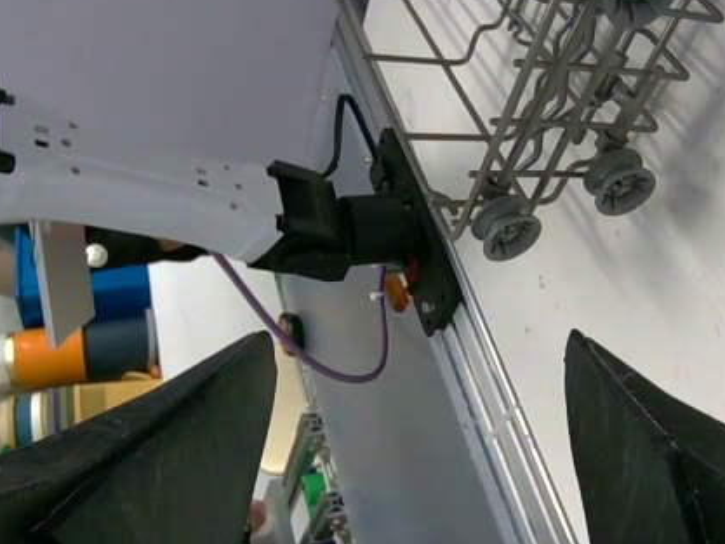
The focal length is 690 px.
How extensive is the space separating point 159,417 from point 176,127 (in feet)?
2.637

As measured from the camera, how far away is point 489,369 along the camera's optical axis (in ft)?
1.705

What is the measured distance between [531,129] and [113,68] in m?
0.600

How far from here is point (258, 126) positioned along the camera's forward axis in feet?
2.894

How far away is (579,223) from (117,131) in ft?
2.030

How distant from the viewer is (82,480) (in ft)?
0.251

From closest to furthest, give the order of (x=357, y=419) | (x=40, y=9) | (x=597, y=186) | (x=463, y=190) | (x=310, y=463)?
(x=597, y=186) → (x=463, y=190) → (x=40, y=9) → (x=357, y=419) → (x=310, y=463)

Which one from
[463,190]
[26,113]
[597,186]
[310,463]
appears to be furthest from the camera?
[310,463]

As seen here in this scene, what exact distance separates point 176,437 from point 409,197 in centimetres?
52.3

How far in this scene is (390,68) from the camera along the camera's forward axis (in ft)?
2.170

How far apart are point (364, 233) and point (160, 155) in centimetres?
18.0

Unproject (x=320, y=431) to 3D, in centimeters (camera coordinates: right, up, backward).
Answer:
(-5.8, -22.8, -99.1)

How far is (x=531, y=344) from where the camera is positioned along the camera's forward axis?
46.4 centimetres

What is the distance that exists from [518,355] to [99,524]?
42.8 centimetres

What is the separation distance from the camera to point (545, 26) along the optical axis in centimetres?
25.5

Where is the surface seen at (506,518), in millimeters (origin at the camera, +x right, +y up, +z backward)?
(110, -188, -511)

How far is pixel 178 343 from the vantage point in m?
2.214

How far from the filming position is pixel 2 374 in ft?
7.399

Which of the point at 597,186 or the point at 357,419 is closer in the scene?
the point at 597,186

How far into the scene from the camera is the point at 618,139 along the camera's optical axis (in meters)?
0.321

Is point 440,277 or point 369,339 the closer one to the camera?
point 440,277

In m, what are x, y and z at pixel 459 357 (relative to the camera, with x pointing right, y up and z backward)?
(0.081, -0.071, -0.563)
